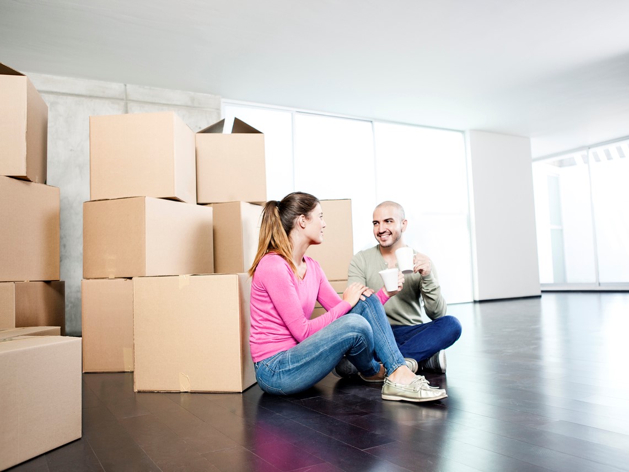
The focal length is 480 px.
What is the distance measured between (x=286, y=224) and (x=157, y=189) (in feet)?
3.20

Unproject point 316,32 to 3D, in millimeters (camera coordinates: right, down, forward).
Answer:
(13, -1656, 3877)

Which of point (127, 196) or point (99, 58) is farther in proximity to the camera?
point (99, 58)

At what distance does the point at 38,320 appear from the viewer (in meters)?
2.58

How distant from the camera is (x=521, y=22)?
13.0ft

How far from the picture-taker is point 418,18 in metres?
3.76

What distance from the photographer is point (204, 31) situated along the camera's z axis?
3.76 m

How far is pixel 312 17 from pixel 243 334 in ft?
8.61

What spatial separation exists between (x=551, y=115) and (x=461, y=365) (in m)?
5.37

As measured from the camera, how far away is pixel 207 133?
10.5 feet

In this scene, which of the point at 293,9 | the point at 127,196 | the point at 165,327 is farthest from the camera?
the point at 293,9

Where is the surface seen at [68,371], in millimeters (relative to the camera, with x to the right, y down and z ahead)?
(-770, 423, 1484)

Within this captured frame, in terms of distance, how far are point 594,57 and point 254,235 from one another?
13.1ft

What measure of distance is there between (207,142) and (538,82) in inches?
161

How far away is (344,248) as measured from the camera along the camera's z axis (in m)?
3.20

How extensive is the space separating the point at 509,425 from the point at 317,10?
3.11 metres

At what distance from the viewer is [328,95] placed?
5318 millimetres

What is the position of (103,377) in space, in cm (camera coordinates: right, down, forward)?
(-113, 76, 254)

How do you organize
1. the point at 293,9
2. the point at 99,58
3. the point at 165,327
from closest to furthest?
the point at 165,327 < the point at 293,9 < the point at 99,58

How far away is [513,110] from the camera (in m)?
6.29

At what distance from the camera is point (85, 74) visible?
4432mm

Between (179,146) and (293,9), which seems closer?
(179,146)

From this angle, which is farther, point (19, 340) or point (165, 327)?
point (165, 327)
